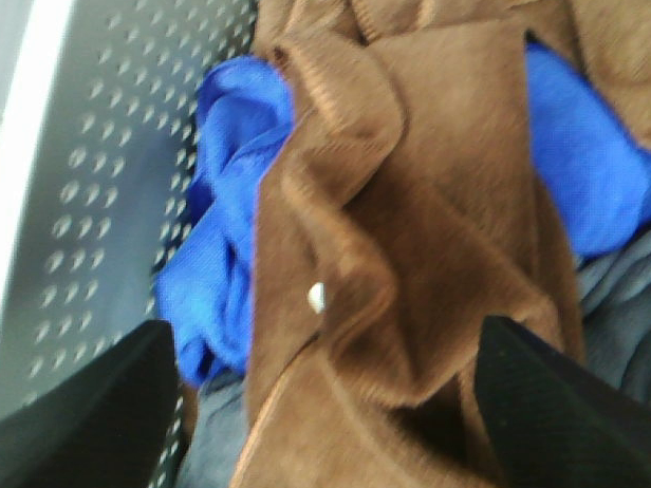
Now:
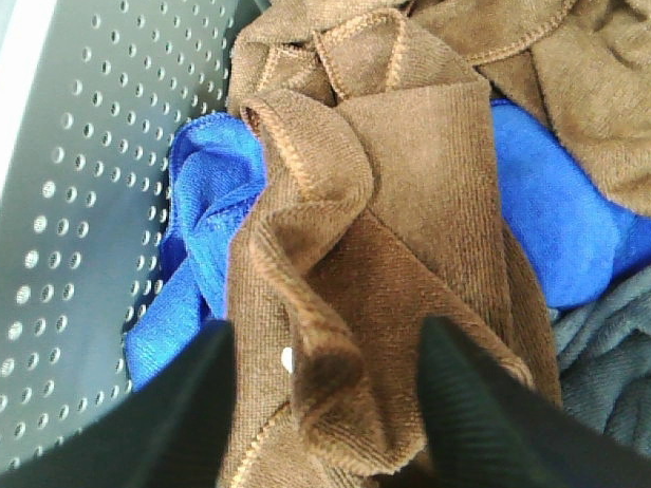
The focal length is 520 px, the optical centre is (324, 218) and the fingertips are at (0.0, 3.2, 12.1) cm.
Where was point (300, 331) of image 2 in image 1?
[335, 257]
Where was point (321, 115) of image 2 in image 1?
[352, 55]
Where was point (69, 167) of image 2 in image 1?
[103, 103]
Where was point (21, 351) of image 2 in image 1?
[58, 283]
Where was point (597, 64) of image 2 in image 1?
[635, 5]
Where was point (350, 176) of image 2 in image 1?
[380, 117]
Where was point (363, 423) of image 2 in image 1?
[390, 354]
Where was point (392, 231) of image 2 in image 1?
[421, 173]
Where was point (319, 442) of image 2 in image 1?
[348, 370]
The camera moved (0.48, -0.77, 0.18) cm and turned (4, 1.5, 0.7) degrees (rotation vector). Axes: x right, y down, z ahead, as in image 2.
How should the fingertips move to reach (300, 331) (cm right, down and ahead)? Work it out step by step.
Same point in image 1: (335, 257)
Lens distortion: small
Without the rotation = (335, 257) rotated by (-4, -1.5, -0.7) degrees = (322, 294)
Disparity in y = 294 - 331 = -37 px
Pixels from centre = 294 - 218 = 76 px
Depth = (focal length * move down - pixels from centre * move ahead) / disparity = (520 * (-0.77) - 76 * 0.18) / (-37) = (-400.4 - 13.68) / (-37) = -414.08 / (-37) = 11.2 cm
Right of the camera = (x - centre x) * depth / focal length = (300 - 324) * 11.2 / 520 = -0.5 cm
Down from the camera = (y - centre y) * depth / focal length = (331 - 218) * 11.2 / 520 = 2.4 cm
Offset = (right, down, depth) - fingertips = (-0.5, 2.4, 11.2) - (0.0, 3.2, 12.1) = (-0.5, -0.8, -0.9) cm
Would closing now pinch that exact spot? yes
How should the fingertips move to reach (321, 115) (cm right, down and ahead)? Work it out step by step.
Same point in image 1: (352, 55)
Lens distortion: small
Without the rotation = (352, 55) rotated by (-4, -1.5, -0.7) degrees = (336, 94)
Disparity in y = 94 - 115 = -21 px
Pixels from centre = 94 - 218 = -124 px
Depth = (focal length * move down - pixels from centre * move ahead) / disparity = (520 * (-0.77) - (-124) * 0.18) / (-21) = (-400.4 - (-22.32)) / (-21) = -378.08 / (-21) = 18.0 cm
Right of the camera = (x - centre x) * depth / focal length = (321 - 324) * 18.0 / 520 = -0.1 cm
Down from the camera = (y - centre y) * depth / focal length = (115 - 218) * 18.0 / 520 = -3.6 cm
Offset = (right, down, depth) - fingertips = (-0.1, -3.6, 18.0) - (0.0, 3.2, 12.1) = (-0.1, -6.8, 5.9) cm
Would closing now pinch that exact spot? no
